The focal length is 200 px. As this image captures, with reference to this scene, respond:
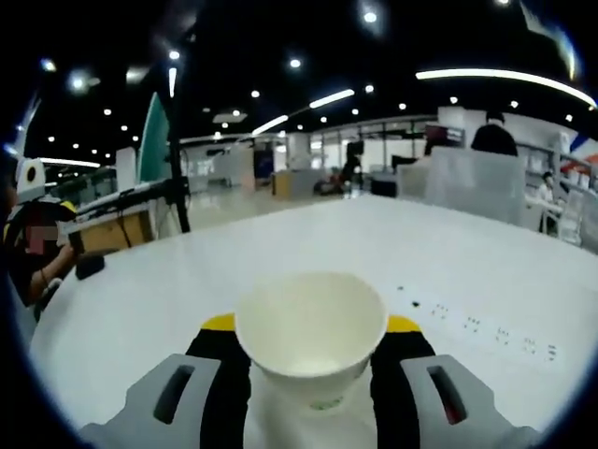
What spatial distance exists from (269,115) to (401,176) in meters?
4.826

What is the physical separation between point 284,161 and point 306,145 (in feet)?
2.621

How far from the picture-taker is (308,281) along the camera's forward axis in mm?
108

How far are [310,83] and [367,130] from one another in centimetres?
250.9

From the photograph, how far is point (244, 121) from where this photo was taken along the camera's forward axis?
5.334 metres

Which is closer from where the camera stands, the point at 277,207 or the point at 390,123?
the point at 277,207

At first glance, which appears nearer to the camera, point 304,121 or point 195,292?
point 195,292

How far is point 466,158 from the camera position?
56.1 centimetres

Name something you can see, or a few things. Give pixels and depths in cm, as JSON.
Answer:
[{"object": "white paper cup", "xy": [311, 332], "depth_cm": 10.8}, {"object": "white bench", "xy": [467, 271], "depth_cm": 23.1}]

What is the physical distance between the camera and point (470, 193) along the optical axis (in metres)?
0.565

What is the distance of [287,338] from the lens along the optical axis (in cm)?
10.6

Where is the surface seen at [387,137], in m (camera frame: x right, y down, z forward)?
(2.325, -2.647, 5.058)

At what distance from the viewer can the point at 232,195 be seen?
567.6 centimetres

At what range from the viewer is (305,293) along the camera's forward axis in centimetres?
10.8

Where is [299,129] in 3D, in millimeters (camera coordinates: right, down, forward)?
(-261, -2925, 5426)

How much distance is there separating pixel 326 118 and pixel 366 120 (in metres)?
1.212

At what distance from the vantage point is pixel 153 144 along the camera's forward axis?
39.0 cm

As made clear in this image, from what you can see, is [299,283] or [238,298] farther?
[238,298]
